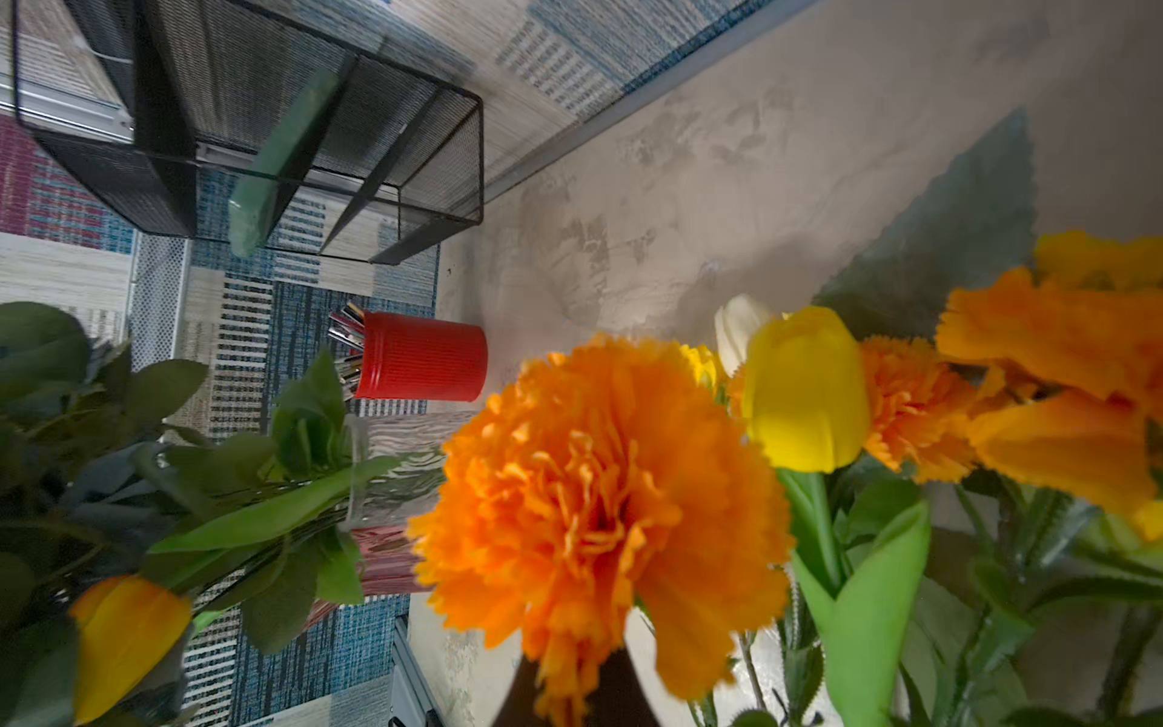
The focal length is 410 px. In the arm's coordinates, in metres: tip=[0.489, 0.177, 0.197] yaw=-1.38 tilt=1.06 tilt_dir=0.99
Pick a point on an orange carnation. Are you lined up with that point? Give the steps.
Orange carnation: pixel (922, 400)
Going straight down, the gripper lands at: (577, 592)
Error right in the image ≈ 0.049 m
Error up in the image ≈ 0.044 m
Image right, in the arm's axes = (cos(yaw), sin(yaw)) = (cos(-1.38), sin(-1.38)) = (0.190, -0.982)
Image up, in the arm's axes = (-sin(yaw), cos(yaw)) = (0.982, 0.190)
Move = error right × image right + error up × image up = 0.049 × (0.190, -0.982) + 0.044 × (0.982, 0.190) = (0.053, -0.040) m
Target = tip + move = (0.489, 0.177) + (0.053, -0.040) = (0.542, 0.137) m
Length of the move = √(0.053² + (-0.040)²) = 0.066 m
Lined up (within 0.02 m)? 0.066 ≥ 0.02, so no
